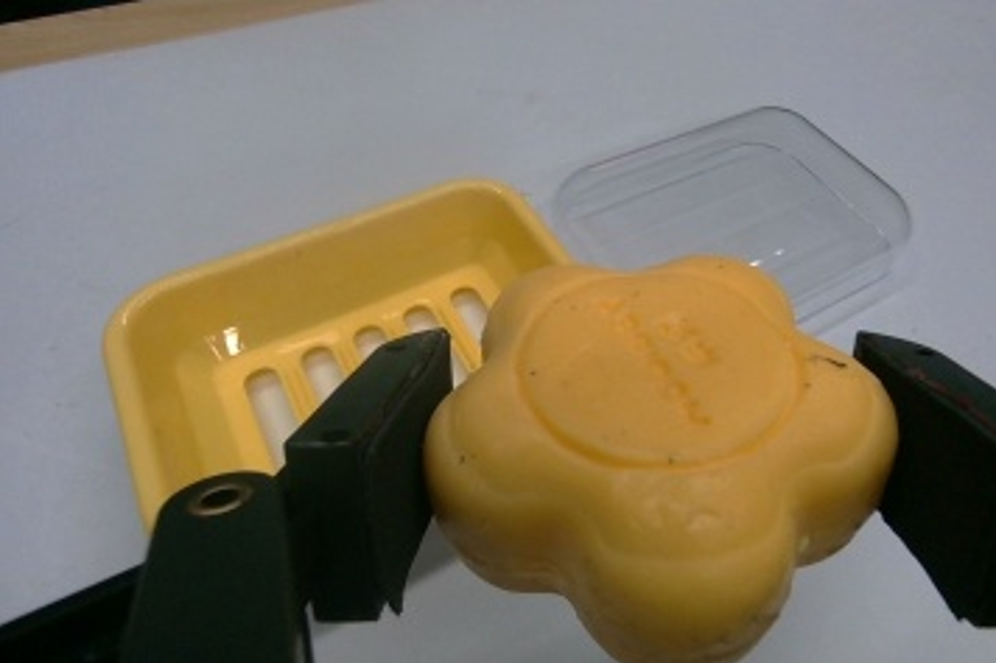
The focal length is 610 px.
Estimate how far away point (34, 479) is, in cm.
17.6
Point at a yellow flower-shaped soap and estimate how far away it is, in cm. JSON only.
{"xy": [661, 440], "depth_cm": 6.8}
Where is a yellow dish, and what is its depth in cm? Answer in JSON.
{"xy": [239, 339], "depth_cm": 19.2}
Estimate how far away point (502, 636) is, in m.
0.162
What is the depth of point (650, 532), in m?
0.062
